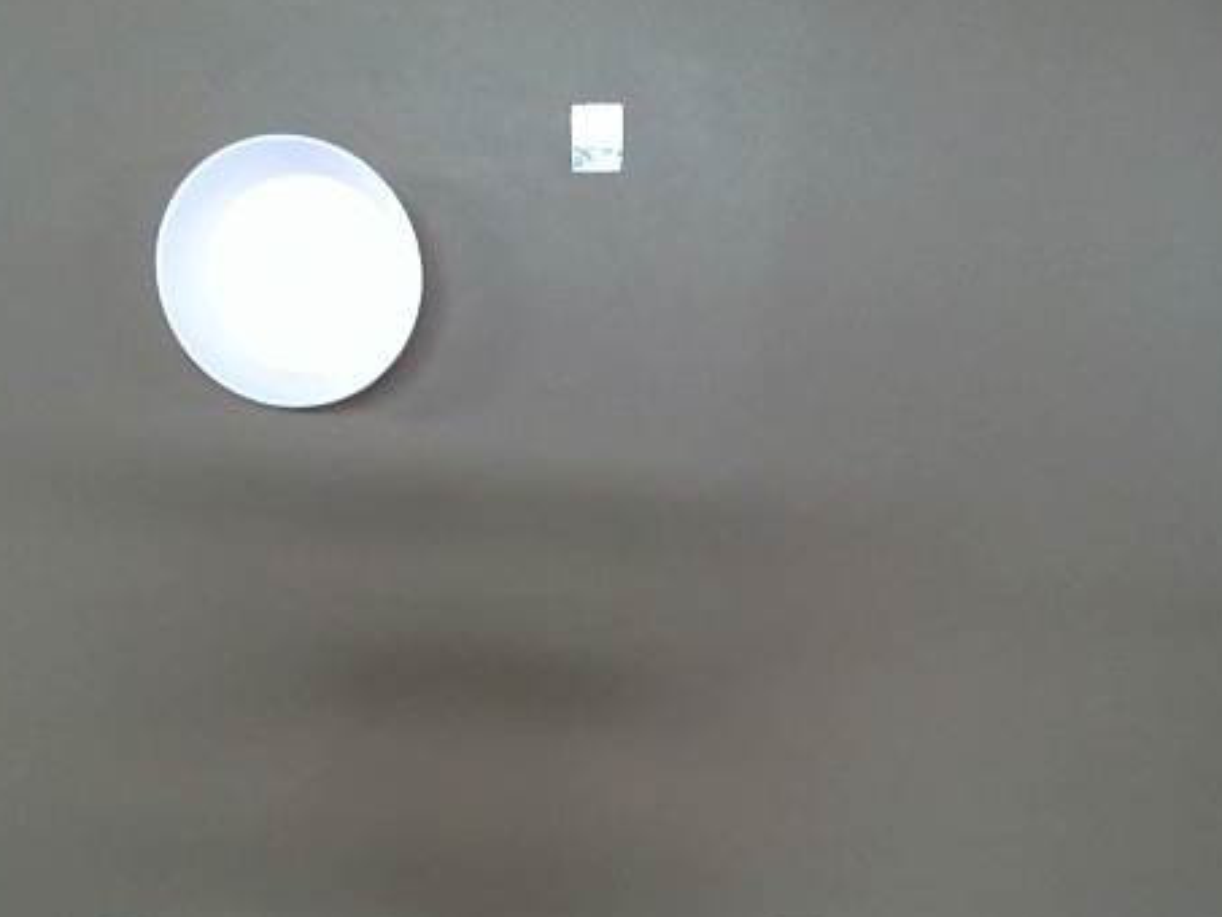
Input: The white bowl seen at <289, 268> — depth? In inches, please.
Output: 20.1 in
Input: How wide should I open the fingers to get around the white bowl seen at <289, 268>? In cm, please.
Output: 12.6 cm
